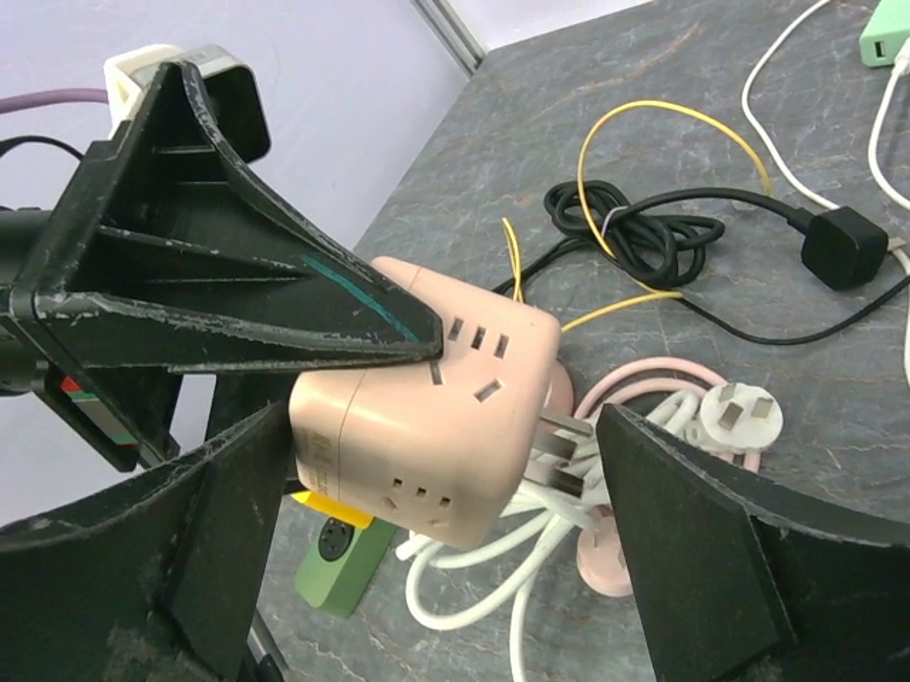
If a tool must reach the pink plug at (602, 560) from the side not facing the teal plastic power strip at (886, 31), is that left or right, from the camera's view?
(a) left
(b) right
a
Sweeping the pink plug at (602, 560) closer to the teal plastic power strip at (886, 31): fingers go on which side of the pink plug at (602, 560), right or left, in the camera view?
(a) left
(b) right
a
